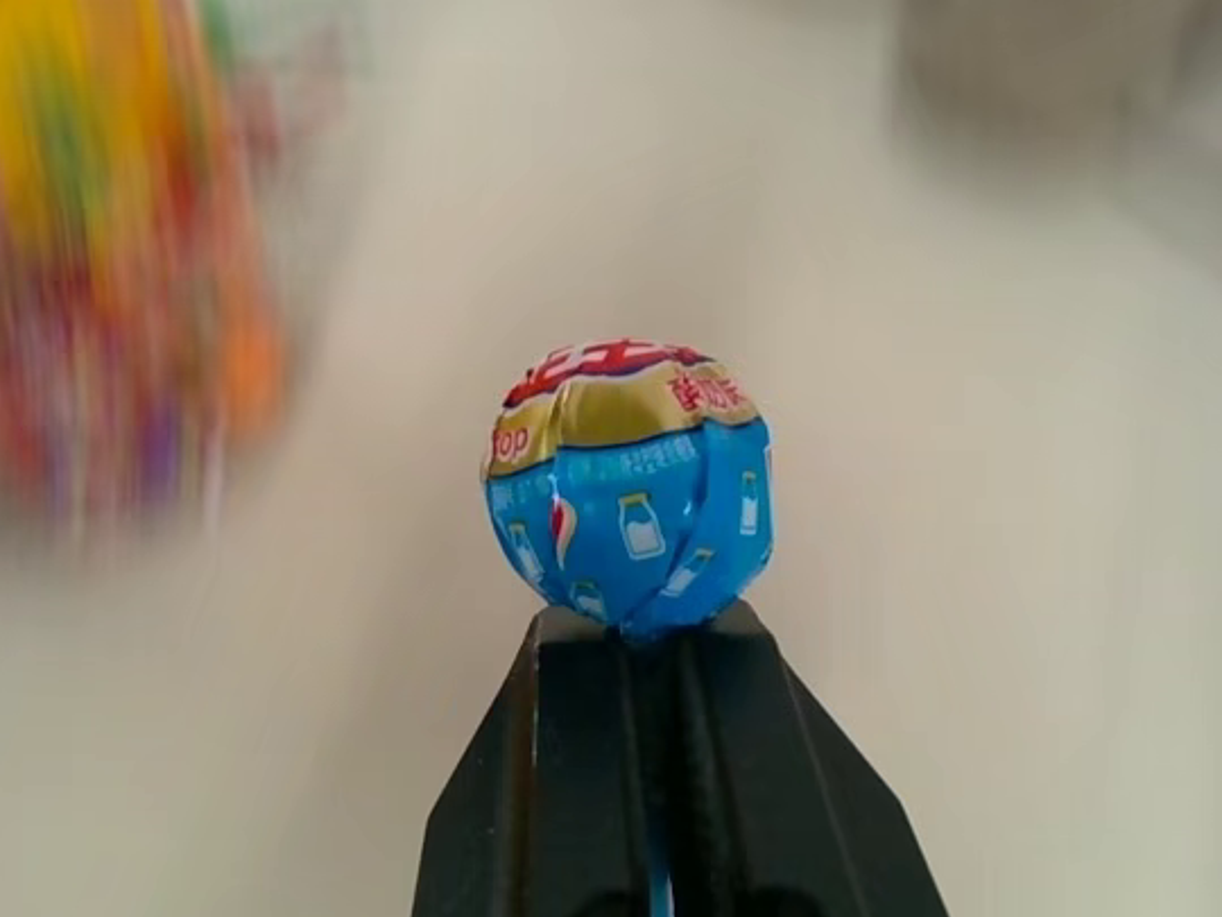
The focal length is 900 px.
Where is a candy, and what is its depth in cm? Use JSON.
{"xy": [625, 476], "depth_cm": 7.5}
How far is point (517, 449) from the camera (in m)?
0.080
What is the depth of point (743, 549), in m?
0.078
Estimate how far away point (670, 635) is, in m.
0.081
